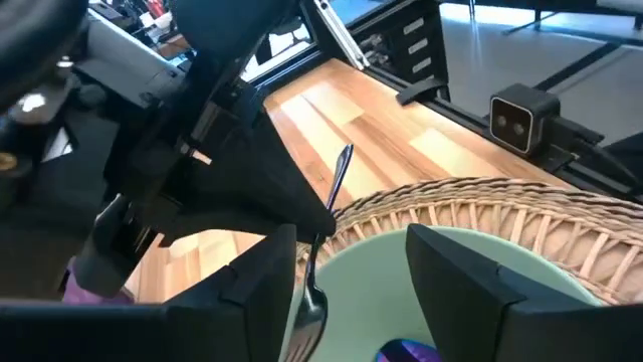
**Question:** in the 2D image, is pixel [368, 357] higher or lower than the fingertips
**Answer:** Lower.

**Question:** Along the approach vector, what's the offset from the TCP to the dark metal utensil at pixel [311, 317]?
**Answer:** 0.7 inches.

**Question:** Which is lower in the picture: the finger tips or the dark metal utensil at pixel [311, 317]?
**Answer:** The dark metal utensil at pixel [311, 317].

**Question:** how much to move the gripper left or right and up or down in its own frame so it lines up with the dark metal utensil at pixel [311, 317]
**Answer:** Left: 0.6 inches and down: 1.9 inches.

